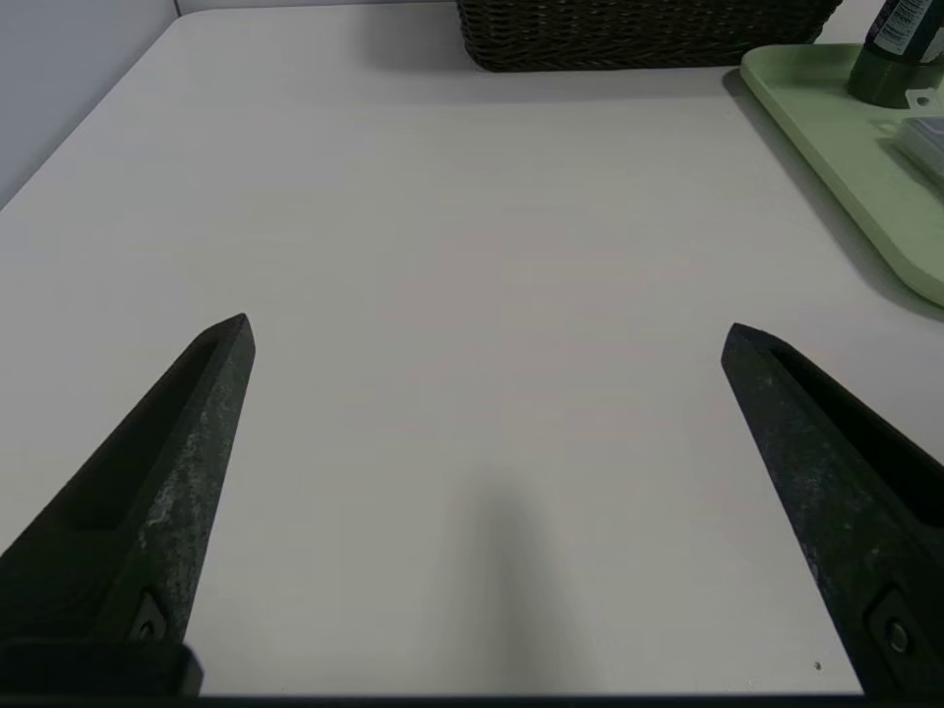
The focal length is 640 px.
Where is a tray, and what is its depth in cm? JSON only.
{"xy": [938, 249], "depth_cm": 28.2}
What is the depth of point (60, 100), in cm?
39.7
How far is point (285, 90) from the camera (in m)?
0.430
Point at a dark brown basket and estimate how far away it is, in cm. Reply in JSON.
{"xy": [528, 35], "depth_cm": 41.2}
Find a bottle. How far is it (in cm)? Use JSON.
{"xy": [916, 35], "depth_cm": 34.3}
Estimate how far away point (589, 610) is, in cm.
18.0
